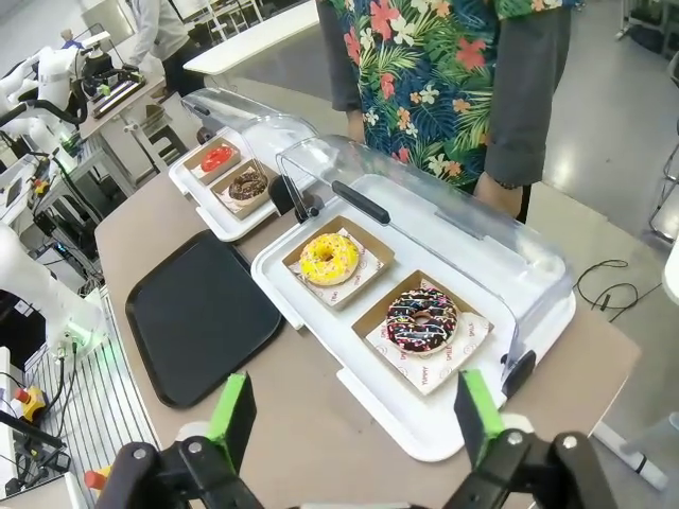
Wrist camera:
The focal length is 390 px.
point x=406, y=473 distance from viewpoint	40.1 cm
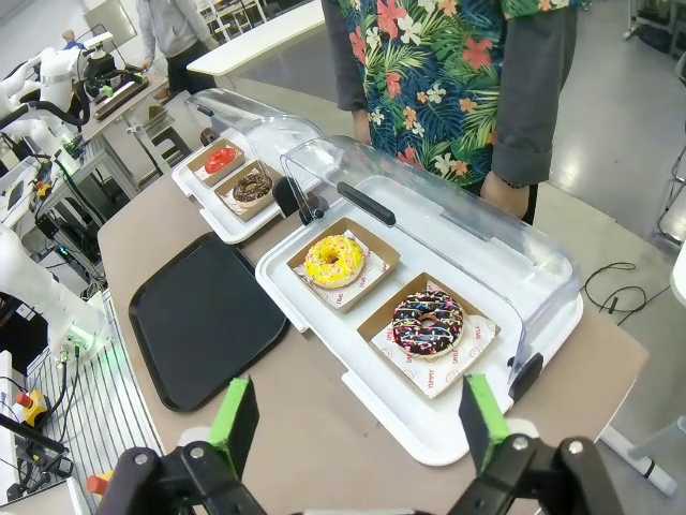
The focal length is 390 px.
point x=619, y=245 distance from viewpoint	126.4 cm
